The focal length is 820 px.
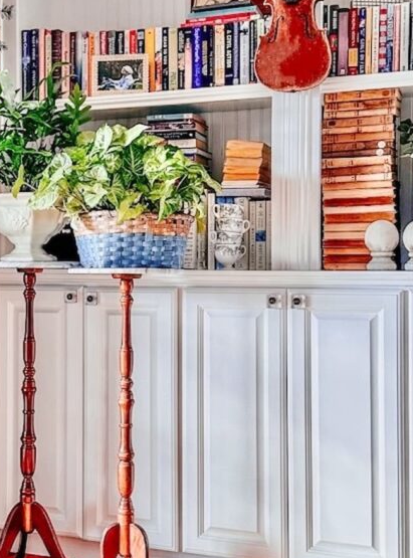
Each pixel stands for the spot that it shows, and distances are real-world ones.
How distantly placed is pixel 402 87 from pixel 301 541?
1.34m

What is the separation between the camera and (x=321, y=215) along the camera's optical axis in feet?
8.10

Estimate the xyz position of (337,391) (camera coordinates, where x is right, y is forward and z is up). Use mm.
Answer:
(367, 2310, -316)

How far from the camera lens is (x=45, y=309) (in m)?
2.63

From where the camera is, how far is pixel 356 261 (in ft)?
7.96

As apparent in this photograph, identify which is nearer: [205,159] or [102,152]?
[102,152]

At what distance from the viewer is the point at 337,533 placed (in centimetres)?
231

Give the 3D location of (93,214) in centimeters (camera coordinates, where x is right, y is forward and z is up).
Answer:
(-29, 213, 17)

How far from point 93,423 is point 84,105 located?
1.01 metres

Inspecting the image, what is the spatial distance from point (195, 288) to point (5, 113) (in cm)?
73

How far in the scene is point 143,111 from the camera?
2772 mm

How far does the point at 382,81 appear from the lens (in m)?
2.36

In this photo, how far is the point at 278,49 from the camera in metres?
2.39

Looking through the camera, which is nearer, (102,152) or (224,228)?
(102,152)

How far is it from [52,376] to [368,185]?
1144 mm

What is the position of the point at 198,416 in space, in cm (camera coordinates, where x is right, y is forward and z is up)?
(-2, 246, -41)

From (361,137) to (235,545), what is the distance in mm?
1258

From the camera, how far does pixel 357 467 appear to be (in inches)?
90.3

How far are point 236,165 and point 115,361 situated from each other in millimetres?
713

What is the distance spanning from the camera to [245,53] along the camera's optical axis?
8.33 ft
